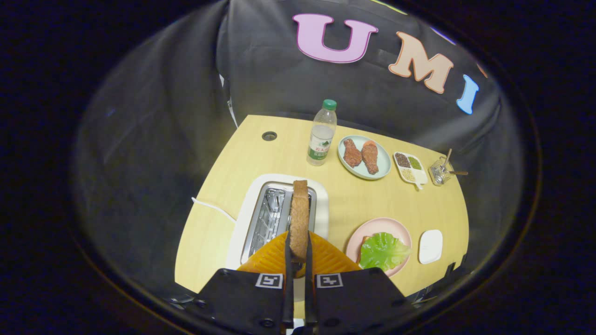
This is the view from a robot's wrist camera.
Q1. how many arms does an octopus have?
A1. Eight

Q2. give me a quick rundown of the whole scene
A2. A gripper is holding a brown slice that looks like bread over a toaster on a pale wooden table. Around it are a bottle, two plates of food, a divided dish and a holder with utensils. Dark fabric hangs behind the table with big colourful letters on it.

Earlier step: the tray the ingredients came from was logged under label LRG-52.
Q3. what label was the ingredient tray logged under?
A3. It was logged under LRG-52.

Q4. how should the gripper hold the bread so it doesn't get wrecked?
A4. Grip it lightly by its flat faces and keep it upright so it doesn't crush or tear.

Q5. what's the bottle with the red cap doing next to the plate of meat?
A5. The bottle's cap is green, not red, and it's just standing on the table beside that plate.

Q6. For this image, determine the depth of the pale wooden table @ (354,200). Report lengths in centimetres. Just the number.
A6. 42

